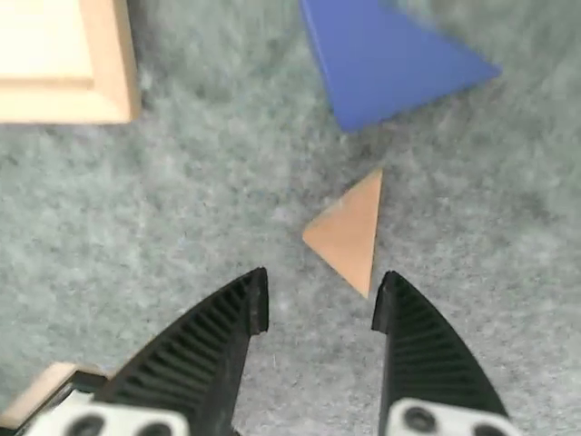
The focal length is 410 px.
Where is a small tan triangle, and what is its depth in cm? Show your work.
Location: (349, 232)
Edges: (308, 225), (375, 232)
Span in pixels = √((375 - 308)² + (232 - 225)²) = 67 px
Actual span ≈ 2.4 cm
Distance = focal length · actual span / span in pixels = 410 · 2.4 / 67 = 14.7 cm
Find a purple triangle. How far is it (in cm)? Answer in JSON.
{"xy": [381, 59], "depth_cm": 11.6}
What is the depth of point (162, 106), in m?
0.130
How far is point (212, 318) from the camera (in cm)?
10.4
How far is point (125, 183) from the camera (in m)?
0.143
